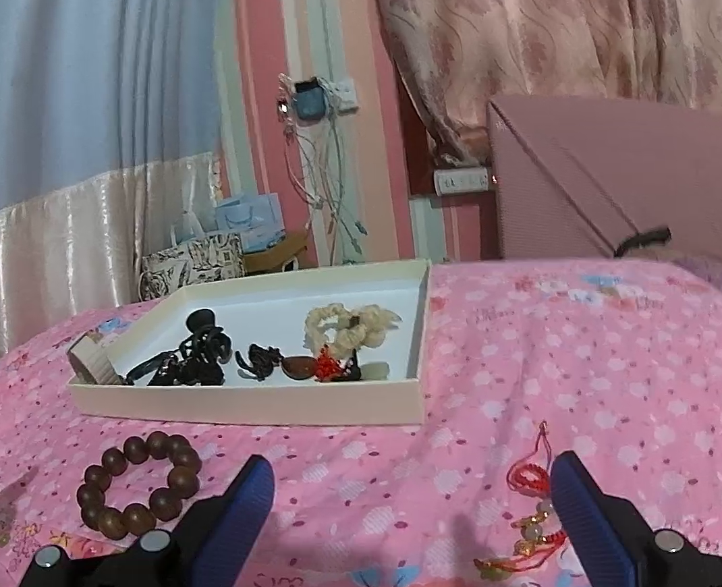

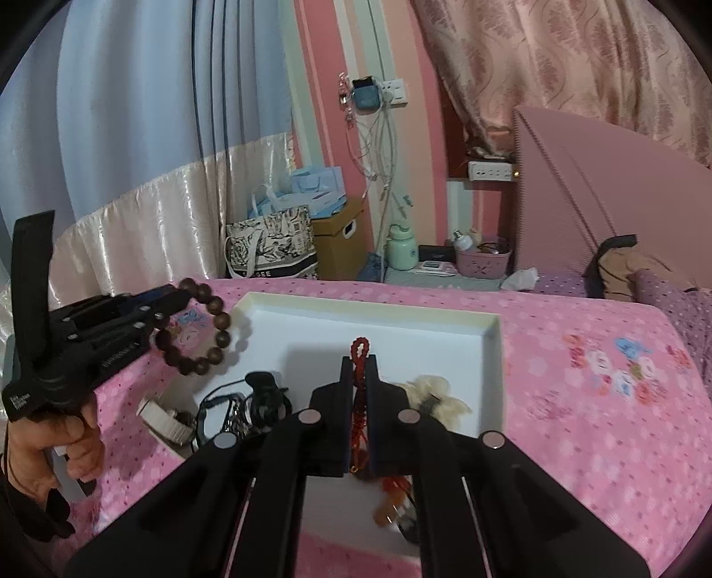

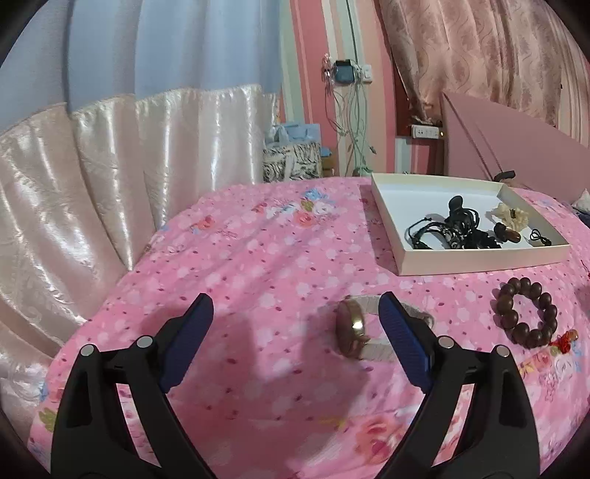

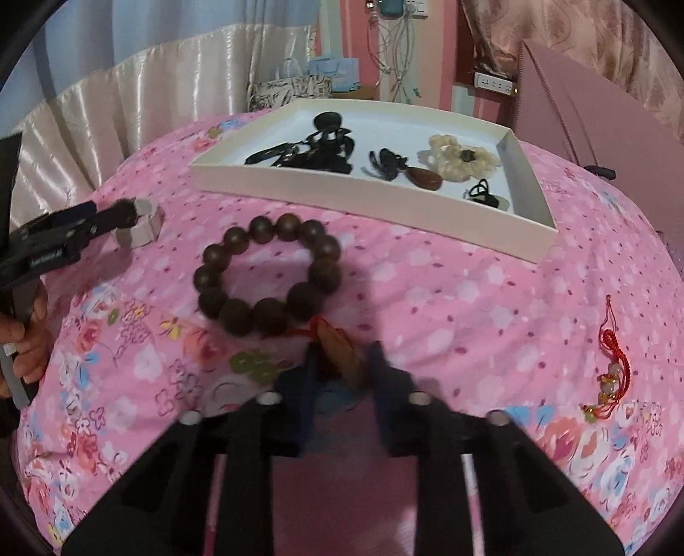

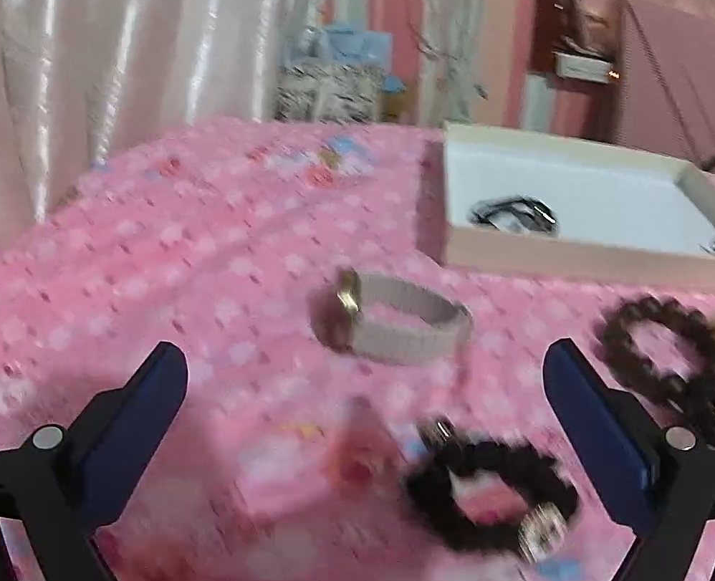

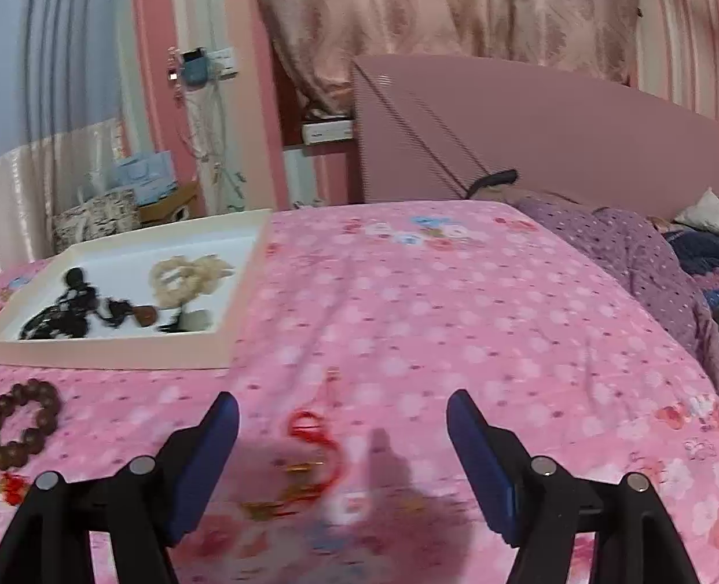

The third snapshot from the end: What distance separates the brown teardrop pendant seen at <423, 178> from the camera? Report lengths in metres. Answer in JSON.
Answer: {"estimate_m": 0.215}
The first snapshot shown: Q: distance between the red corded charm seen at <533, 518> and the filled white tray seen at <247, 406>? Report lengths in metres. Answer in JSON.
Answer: {"estimate_m": 0.194}
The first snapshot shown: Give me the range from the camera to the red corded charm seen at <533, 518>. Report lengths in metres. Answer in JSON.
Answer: {"estimate_m": 0.162}
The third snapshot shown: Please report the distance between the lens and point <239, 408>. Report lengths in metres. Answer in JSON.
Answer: {"estimate_m": 0.121}
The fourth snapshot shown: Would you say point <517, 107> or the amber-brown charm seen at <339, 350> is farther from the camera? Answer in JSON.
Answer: {"estimate": "point <517, 107>"}
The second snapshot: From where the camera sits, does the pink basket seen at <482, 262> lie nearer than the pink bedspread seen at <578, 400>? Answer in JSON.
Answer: {"estimate": false}
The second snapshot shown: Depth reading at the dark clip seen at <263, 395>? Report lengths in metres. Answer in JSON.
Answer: {"estimate_m": 0.227}
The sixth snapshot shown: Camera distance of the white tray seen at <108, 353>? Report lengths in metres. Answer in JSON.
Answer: {"estimate_m": 0.224}
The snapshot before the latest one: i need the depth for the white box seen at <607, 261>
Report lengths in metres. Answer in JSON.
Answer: {"estimate_m": 0.277}
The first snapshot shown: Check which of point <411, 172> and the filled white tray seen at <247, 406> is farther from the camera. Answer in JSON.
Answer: {"estimate": "point <411, 172>"}
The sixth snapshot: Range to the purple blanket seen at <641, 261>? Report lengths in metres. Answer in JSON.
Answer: {"estimate_m": 0.629}
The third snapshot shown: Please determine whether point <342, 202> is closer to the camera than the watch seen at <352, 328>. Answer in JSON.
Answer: {"estimate": false}
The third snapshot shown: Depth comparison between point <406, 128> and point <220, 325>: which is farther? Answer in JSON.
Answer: {"estimate": "point <406, 128>"}
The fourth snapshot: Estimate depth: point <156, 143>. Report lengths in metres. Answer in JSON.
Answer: {"estimate_m": 0.396}
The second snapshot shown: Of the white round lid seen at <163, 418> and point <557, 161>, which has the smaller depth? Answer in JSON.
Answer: {"estimate": "white round lid seen at <163, 418>"}
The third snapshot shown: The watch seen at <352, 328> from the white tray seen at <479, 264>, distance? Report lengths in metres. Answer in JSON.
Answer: {"estimate_m": 0.178}
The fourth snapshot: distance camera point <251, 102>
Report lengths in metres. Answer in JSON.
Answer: {"estimate_m": 0.611}
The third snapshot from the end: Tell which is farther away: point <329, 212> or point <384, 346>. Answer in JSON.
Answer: {"estimate": "point <329, 212>"}
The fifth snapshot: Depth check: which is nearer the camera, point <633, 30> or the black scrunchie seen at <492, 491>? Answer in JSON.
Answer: {"estimate": "black scrunchie seen at <492, 491>"}
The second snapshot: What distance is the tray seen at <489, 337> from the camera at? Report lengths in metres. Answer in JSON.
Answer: {"estimate_m": 0.271}
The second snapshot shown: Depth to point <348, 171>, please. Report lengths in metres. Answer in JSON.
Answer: {"estimate_m": 0.938}
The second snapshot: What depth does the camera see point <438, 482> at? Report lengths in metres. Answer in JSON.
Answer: {"estimate_m": 0.051}
